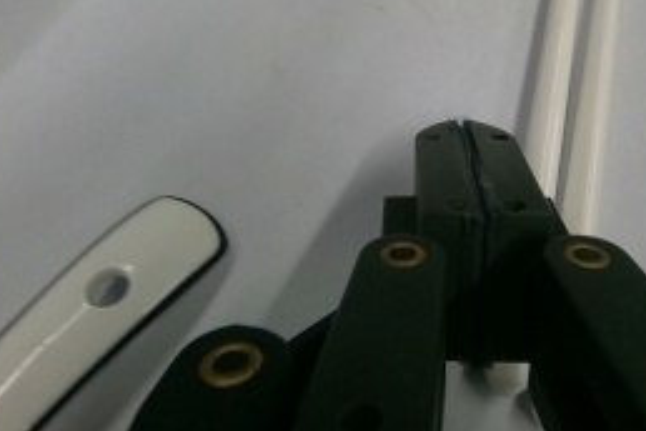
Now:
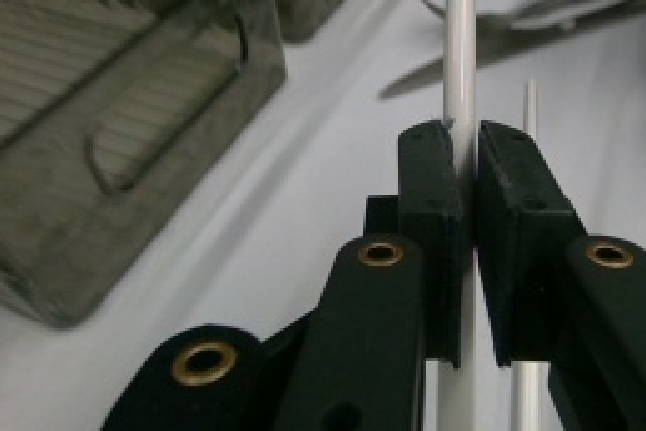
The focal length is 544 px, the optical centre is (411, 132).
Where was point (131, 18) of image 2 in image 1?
out of view
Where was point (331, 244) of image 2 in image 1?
out of view
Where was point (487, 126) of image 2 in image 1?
on the gripper
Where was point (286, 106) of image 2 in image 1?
out of view
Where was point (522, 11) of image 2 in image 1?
out of view
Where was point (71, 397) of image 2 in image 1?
out of view
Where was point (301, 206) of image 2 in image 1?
out of view
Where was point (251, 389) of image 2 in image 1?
on the gripper
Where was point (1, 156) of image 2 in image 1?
out of view
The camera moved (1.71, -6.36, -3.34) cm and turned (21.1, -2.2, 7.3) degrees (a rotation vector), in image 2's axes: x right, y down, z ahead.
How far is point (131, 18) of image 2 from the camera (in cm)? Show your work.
In image 1: out of view, so can't triangulate
Depth by eye ~ 29.7 cm
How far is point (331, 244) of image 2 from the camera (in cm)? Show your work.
In image 1: out of view, so can't triangulate
Depth by eye ~ 20.5 cm
